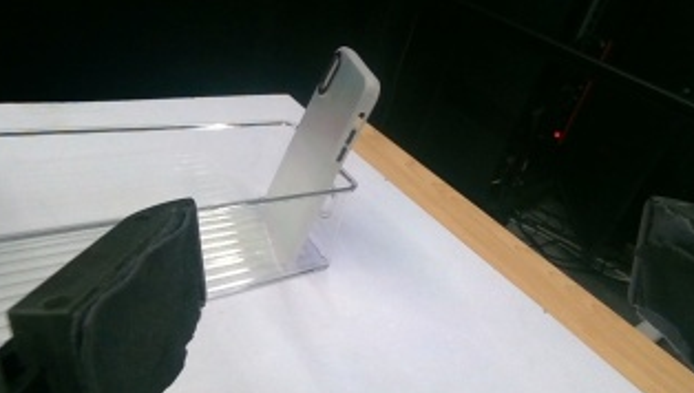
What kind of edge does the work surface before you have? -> It has a light brown, wood-look edge.
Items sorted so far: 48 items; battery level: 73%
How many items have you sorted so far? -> 48 items
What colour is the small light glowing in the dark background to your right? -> The small light is red.
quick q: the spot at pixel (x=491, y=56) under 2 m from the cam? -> yes
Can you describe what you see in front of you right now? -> A clear plastic container with a ribbed bottom sits on a white-topped surface, and a phone or phone case leans upright in its end. Dark gripper fingers show at the left and right edges. The background is mostly dark, with some cables and a small glowing light on the right.
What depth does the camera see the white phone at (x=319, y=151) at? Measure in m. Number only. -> 0.320
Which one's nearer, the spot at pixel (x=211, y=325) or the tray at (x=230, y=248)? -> spot at pixel (x=211, y=325)
